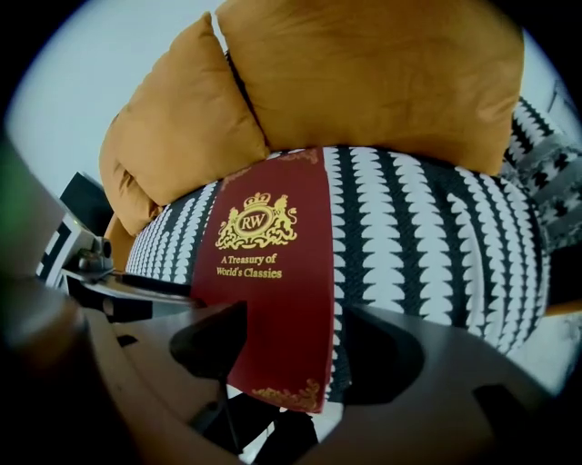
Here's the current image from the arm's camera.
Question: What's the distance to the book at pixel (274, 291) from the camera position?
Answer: 0.11 m

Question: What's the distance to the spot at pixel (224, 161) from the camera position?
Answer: 0.27 m

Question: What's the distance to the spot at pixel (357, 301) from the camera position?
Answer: 0.12 m

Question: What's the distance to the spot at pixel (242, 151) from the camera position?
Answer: 0.25 m

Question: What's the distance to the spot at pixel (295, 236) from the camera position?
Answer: 0.12 m

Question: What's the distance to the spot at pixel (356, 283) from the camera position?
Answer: 0.12 m

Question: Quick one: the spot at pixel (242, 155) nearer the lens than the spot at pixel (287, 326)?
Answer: no

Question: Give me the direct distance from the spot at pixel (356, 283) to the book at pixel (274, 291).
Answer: 0.08 m

